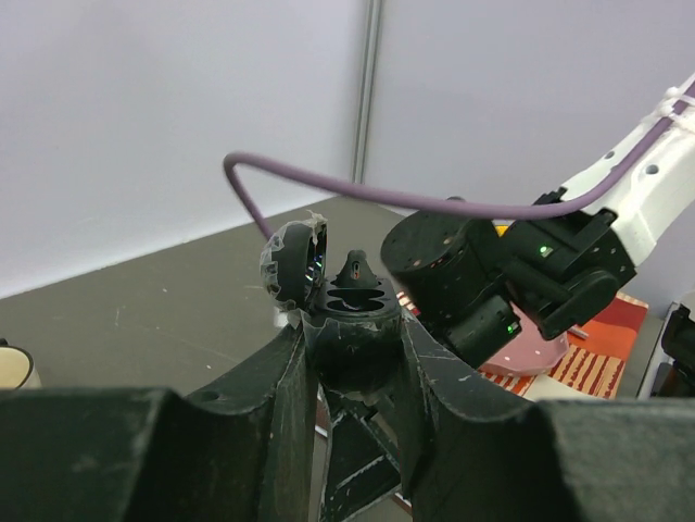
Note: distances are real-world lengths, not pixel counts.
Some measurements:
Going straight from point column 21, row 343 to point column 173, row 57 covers 46 centimetres.
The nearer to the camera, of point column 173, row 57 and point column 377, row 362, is point column 377, row 362.
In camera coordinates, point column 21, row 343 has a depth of 51 centimetres.
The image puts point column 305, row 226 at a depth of 11 centimetres.
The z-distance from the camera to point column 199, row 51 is 69 centimetres.
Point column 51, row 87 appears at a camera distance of 56 centimetres.
